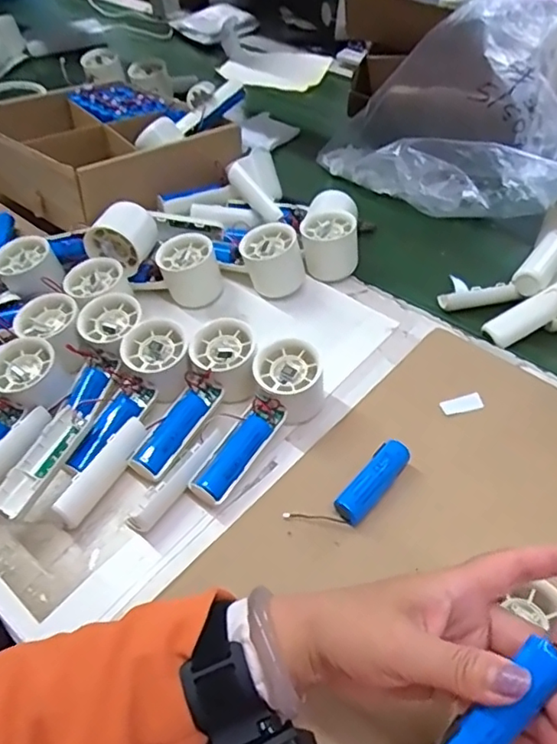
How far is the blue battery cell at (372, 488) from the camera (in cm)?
45.4
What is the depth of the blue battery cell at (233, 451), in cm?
47.0
